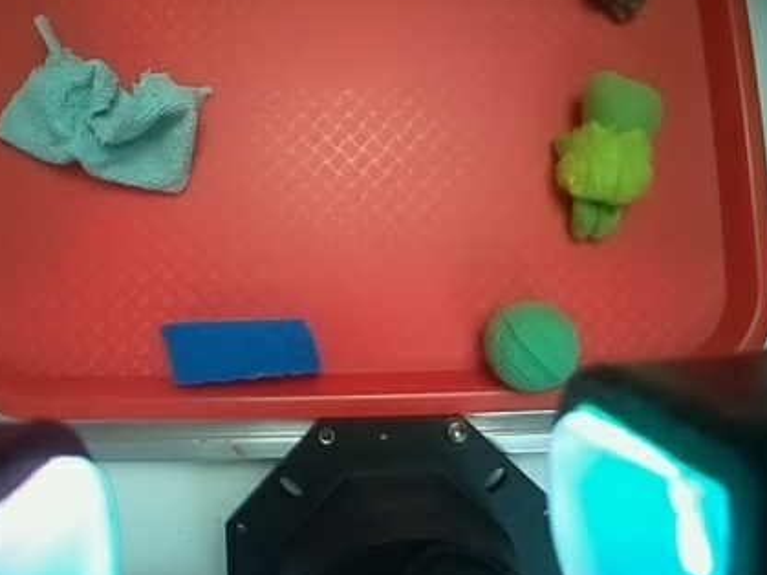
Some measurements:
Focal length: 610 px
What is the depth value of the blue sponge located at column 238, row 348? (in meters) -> 0.281
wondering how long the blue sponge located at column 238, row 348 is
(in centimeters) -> 7.0
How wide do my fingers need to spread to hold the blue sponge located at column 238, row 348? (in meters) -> 0.028
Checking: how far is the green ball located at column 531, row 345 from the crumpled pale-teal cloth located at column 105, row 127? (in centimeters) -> 22.2
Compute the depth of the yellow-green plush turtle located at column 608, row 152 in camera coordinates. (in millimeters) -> 271
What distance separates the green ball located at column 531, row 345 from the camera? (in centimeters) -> 25.7
